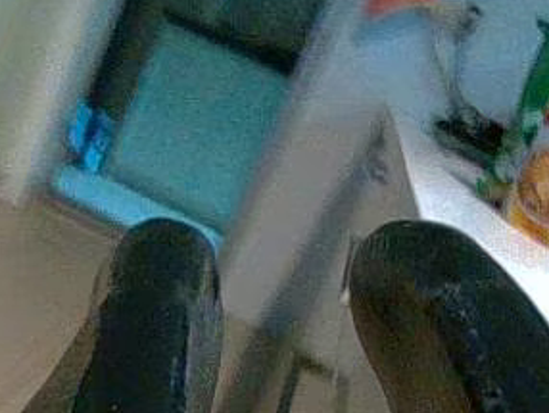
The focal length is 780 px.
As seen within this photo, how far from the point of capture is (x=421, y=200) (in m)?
0.53

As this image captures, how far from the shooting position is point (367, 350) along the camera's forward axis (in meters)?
0.10

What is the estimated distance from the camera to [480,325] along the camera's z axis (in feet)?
0.24

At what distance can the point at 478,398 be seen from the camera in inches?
2.63

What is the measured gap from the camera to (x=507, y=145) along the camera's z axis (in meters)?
0.71

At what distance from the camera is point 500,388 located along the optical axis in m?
0.07

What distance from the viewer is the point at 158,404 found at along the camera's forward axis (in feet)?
0.21

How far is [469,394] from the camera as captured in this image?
6.8 centimetres
